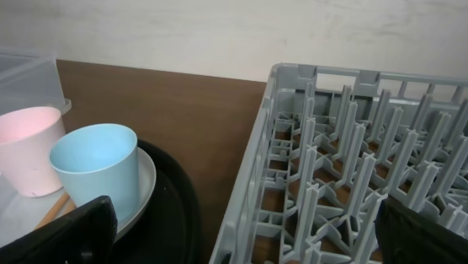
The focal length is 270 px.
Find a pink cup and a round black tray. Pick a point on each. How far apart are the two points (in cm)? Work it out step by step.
Pink cup: pixel (29, 174), depth ≈ 28.7 cm
Round black tray: pixel (161, 239), depth ≈ 27.0 cm
Gap in the image plane ≈ 15.8 cm
Depth gap = 28.7 − 27.0 = 1.7 cm
Straight-line distance = √(gap in the image plane² + depth gap²) = √(15.8² + 1.7²) = 15.9 cm
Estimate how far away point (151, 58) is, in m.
0.678
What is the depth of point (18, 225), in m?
0.280
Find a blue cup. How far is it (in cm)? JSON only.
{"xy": [93, 154], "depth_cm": 28.9}
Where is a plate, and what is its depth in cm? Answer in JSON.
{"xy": [12, 212], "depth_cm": 29.3}
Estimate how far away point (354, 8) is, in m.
0.523
